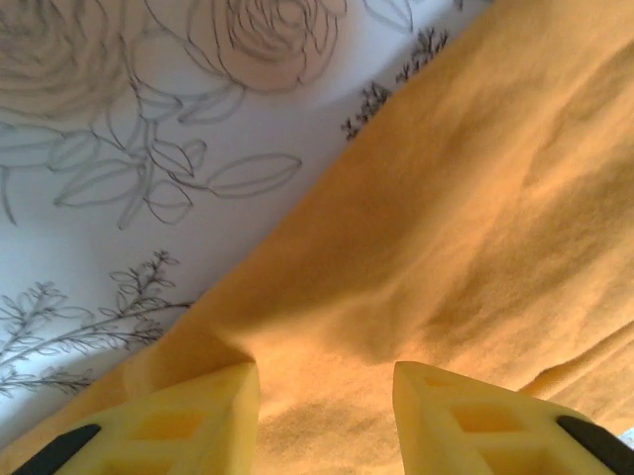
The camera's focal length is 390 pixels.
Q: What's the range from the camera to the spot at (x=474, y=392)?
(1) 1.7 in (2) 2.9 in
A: (2) 2.9 in
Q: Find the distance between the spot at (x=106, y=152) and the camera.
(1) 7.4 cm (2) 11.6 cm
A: (1) 7.4 cm
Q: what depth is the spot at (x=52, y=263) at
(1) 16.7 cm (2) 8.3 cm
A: (2) 8.3 cm
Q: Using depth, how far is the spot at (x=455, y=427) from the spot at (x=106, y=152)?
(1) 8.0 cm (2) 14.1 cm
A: (1) 8.0 cm
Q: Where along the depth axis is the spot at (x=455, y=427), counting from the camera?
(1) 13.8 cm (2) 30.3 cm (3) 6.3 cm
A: (3) 6.3 cm
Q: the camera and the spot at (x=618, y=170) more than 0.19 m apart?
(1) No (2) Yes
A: (1) No
